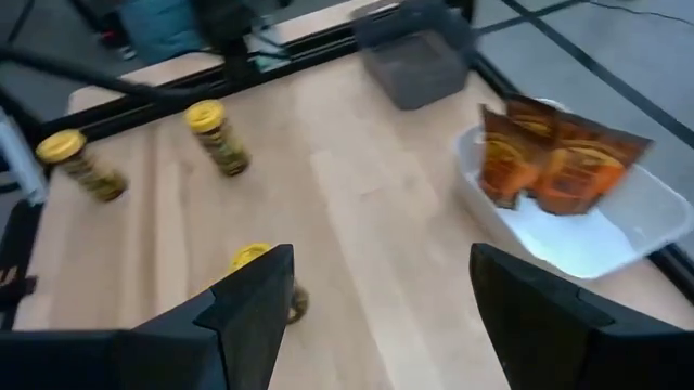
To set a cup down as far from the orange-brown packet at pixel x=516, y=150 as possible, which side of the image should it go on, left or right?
Left

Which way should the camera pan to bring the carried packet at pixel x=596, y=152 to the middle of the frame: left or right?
Right

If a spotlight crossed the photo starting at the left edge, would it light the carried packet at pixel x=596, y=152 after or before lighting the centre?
After

